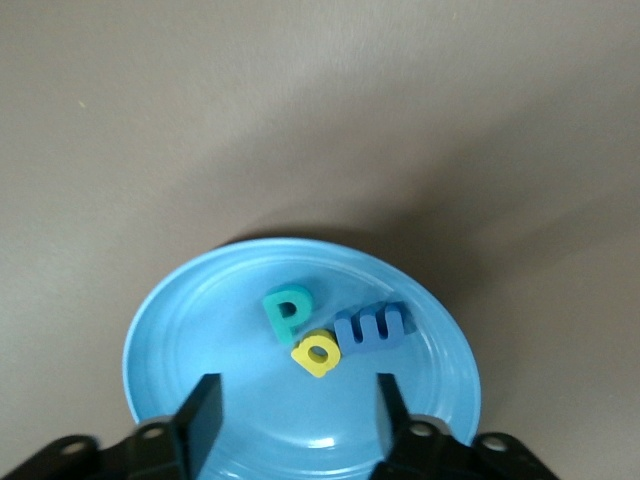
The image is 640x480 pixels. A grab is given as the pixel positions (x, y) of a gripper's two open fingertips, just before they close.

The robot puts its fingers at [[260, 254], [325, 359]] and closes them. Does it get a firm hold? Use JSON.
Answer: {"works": false, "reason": "blocked"}

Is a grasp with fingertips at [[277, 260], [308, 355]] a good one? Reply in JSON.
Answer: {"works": false, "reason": "blocked"}

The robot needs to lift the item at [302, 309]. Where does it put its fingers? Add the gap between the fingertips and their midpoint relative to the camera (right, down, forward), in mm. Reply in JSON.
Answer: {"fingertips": [[246, 323], [342, 290]], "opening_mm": 58, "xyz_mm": [-16, 34, 208]}

